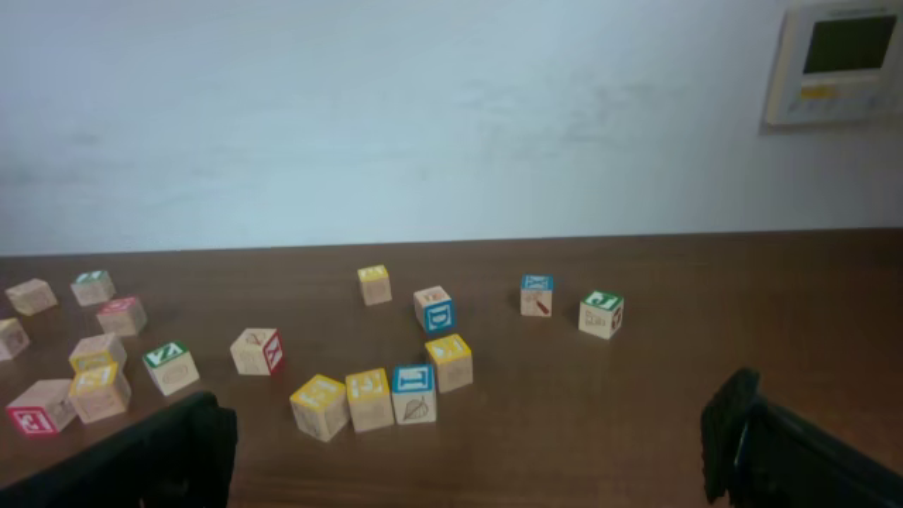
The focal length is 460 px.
At what distance from the camera does the cube at x=449, y=352 appear (cm)?
37.0cm.
Do you know how wide the cube at x=449, y=352 is (cm)?
3.1cm.
Would a 3cm slot accommodate the block at x=318, y=401 widthwise? Write 1 for yes and 0 for no.
0
Estimate the distance from the camera to the block at x=318, y=401. Measure in cm.
32.9cm.
